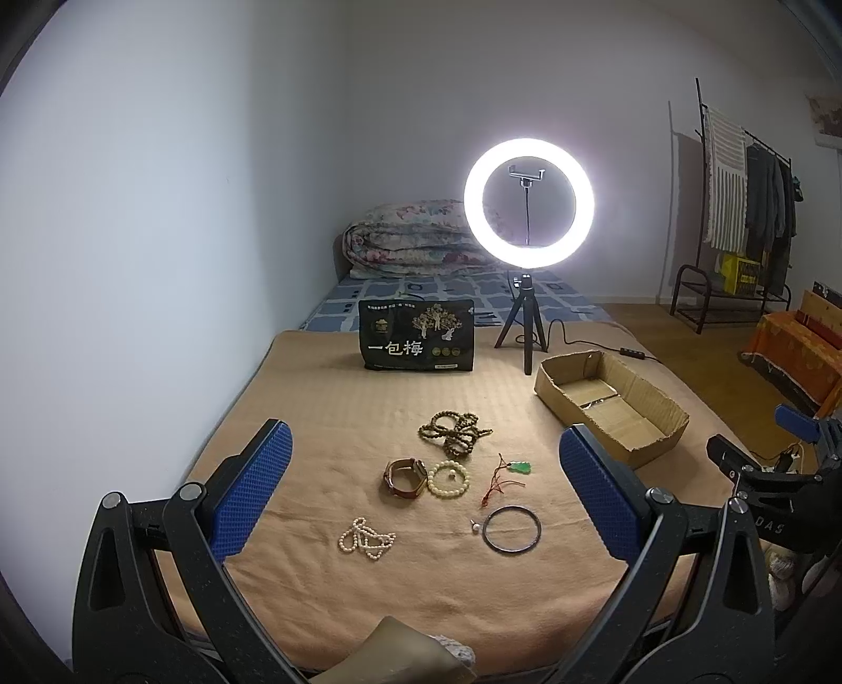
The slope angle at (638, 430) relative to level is 3°.
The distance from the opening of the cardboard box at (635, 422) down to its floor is 6 centimeters.
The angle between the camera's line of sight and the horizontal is 26°.
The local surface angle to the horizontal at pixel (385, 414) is 0°.
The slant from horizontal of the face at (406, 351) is 76°.
